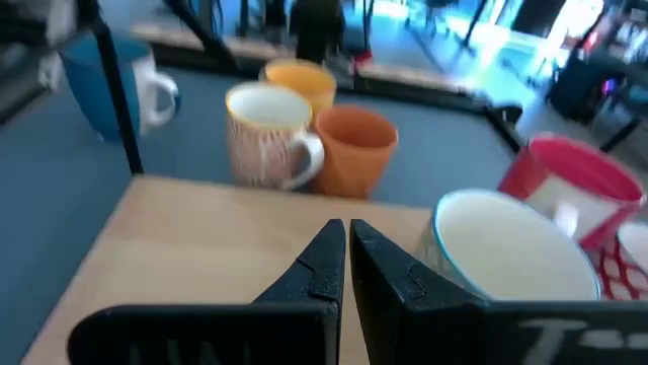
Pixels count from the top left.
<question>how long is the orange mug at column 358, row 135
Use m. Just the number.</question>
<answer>0.099</answer>
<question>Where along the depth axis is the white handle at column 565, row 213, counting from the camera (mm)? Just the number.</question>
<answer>225</answer>
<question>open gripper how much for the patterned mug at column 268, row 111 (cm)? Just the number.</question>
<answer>7.7</answer>
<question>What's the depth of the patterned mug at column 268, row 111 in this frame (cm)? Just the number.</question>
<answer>32.7</answer>
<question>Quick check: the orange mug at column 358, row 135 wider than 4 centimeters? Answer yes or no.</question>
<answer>Yes.</answer>
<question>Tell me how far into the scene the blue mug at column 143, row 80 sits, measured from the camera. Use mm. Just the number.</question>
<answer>349</answer>
